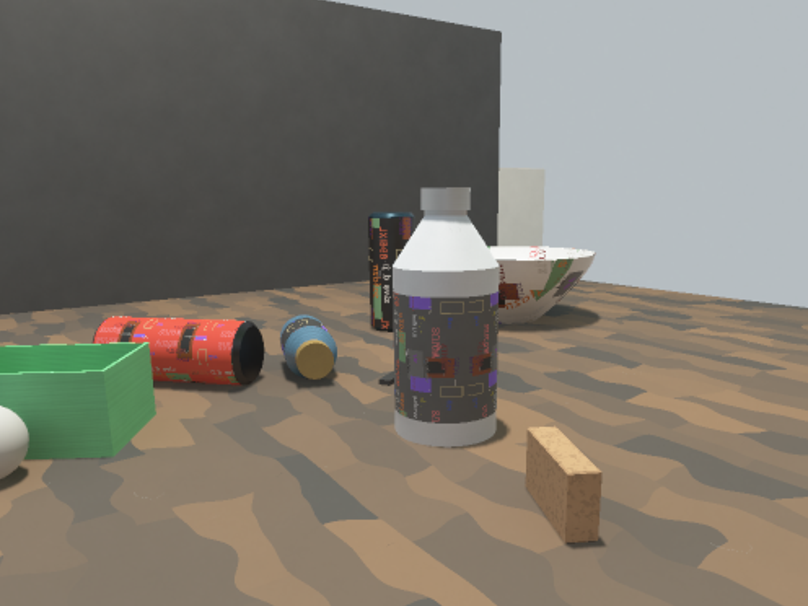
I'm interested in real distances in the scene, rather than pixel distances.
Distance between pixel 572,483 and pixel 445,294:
138 mm
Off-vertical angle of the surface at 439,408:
0 deg
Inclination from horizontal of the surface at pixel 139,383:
90 deg
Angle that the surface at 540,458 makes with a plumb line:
1 deg
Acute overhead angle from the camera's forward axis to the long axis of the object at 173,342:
77 deg
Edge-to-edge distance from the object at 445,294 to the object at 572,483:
64 mm
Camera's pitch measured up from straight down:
81 deg
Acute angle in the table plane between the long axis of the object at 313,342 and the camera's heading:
15 deg
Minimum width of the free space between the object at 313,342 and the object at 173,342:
16 mm
